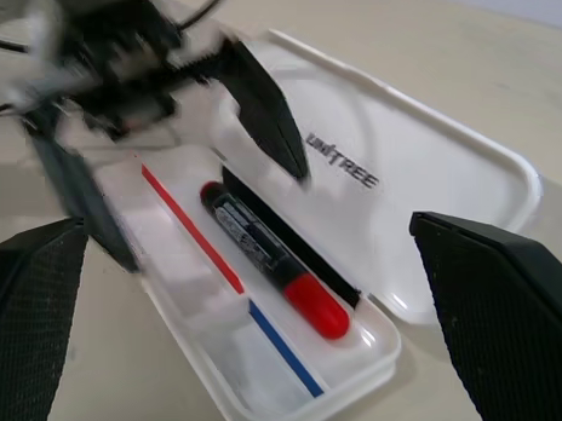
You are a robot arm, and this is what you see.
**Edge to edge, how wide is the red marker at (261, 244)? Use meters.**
0.018 meters

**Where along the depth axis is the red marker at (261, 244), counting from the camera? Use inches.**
10.7 inches

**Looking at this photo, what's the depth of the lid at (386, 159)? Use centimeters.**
25.5 centimeters

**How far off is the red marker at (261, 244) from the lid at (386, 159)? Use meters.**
0.083 meters

